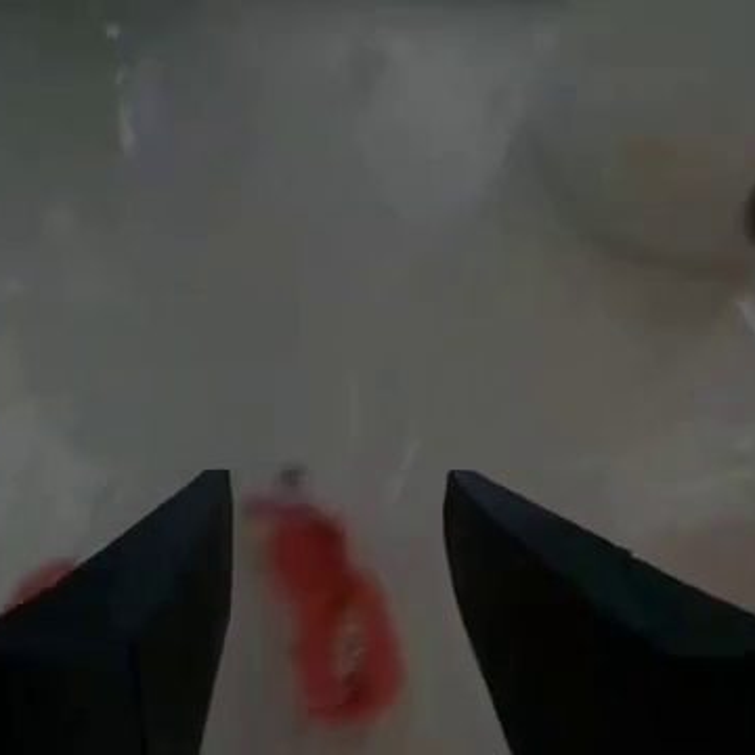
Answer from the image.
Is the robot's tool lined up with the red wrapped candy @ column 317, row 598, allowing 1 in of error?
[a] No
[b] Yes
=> [a]
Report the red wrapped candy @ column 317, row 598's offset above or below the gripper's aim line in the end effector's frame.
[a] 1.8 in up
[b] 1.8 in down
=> [b]
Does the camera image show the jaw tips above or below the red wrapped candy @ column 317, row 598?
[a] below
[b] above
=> [b]
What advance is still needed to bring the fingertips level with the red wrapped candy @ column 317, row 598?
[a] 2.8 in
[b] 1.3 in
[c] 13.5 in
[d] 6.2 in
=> [b]
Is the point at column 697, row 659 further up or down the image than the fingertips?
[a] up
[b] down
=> [b]
